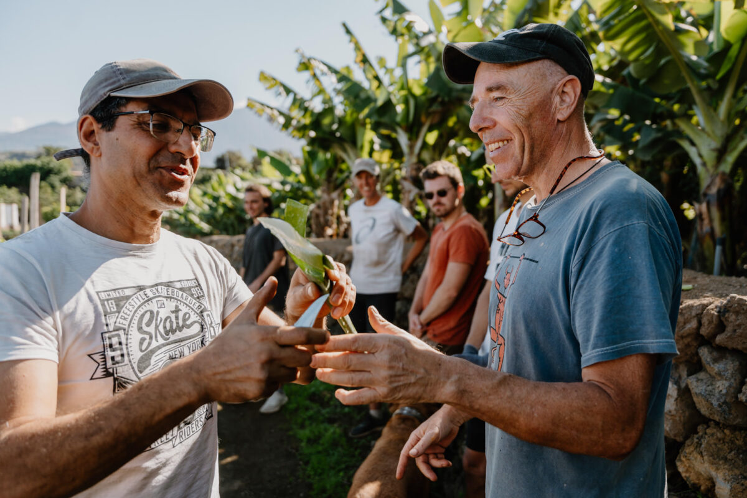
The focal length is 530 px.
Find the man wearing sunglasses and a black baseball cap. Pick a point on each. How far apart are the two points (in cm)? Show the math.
Man wearing sunglasses: pixel (449, 263), depth: about 203.7 cm
Black baseball cap: pixel (521, 51), depth: about 88.6 cm
Offset in the image plane: about 39.2 cm
Depth offset = 203.7 - 88.6 = 115.1 cm
Total distance = sqrt(offset in the image plane^2 + depth offset^2) = sqrt(39.2^2 + 115.1^2) = 121.6 cm
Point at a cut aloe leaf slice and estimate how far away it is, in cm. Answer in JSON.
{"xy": [304, 250], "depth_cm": 81.5}
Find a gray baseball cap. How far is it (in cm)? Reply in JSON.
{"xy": [149, 87], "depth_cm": 97.5}
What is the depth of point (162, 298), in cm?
95.3
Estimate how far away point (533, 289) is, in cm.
82.7
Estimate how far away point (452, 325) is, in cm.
206.3
